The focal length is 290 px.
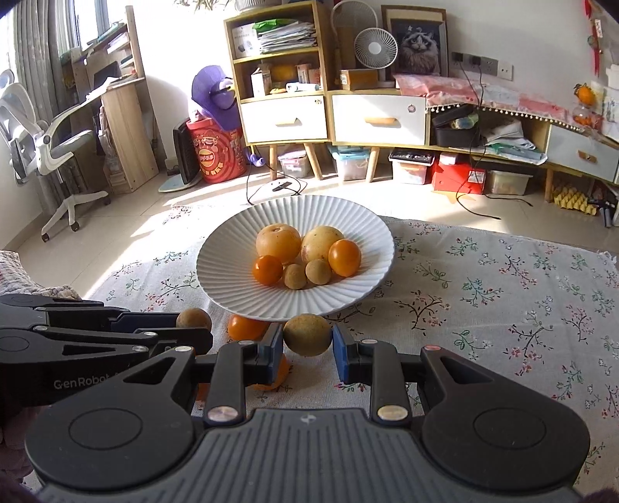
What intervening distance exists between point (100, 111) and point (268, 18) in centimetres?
112.7

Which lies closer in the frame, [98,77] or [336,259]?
[336,259]

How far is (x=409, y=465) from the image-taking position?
0.132 feet

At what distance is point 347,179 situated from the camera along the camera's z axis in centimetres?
122.3

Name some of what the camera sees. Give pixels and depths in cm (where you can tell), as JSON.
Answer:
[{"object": "oranges", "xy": [278, 244], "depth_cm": 29.7}, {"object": "window", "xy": [86, 21]}, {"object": "ribbed plate", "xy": [240, 240], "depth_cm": 33.9}]

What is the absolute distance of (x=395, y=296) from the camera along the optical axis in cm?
27.3

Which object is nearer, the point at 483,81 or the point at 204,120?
the point at 483,81

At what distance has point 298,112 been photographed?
3.387ft

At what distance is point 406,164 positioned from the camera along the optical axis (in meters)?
1.080

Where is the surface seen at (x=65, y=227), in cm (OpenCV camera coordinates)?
(-155.9, -22.7, 136.6)

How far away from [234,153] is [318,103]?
53.5 cm

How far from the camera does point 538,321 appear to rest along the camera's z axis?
0.725 feet

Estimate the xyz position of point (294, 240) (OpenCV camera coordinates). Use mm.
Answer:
(-13, -24, 304)

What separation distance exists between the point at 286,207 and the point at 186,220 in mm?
186

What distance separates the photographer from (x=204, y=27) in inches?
41.67

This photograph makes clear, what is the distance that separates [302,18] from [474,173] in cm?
91.6

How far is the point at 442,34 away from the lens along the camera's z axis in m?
0.828

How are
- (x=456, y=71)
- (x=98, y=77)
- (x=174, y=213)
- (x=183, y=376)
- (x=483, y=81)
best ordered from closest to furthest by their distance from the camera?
(x=183, y=376)
(x=174, y=213)
(x=483, y=81)
(x=456, y=71)
(x=98, y=77)
